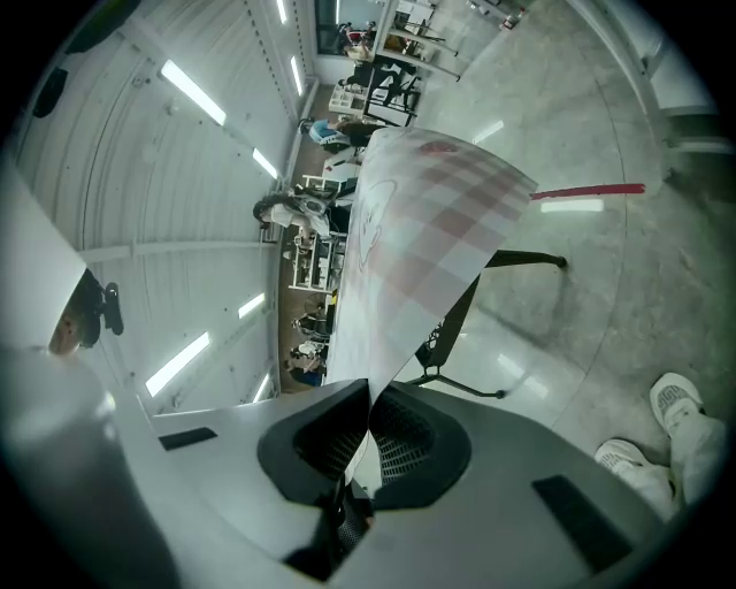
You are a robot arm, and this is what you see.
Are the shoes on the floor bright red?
No, they're white or pale.
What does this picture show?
A fisheye view, turned on its side, shows a gripper holding a pale cloth with reddish checks by a table in a large workshop-like room, with people in the background.
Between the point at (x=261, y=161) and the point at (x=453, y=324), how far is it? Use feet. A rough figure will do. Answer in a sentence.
In the real scene, the point at (x=453, y=324) and the point at (x=261, y=161) are separated by 13 feet, point to point.
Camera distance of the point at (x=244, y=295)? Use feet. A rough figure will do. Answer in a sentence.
Relative to the camera, the point at (x=244, y=295) sits at a depth of 12 feet.
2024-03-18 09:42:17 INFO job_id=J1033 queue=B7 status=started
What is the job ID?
J1033
